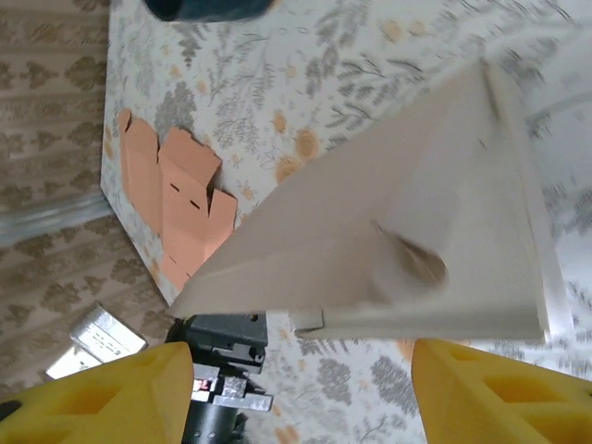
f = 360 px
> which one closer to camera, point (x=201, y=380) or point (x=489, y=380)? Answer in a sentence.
It's point (x=489, y=380).
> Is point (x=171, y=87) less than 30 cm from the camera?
no
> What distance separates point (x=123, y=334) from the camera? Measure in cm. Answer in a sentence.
I'd say 22.4 cm.
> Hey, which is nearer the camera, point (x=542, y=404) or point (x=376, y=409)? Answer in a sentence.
Point (x=542, y=404) is closer.
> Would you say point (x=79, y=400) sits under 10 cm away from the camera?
yes
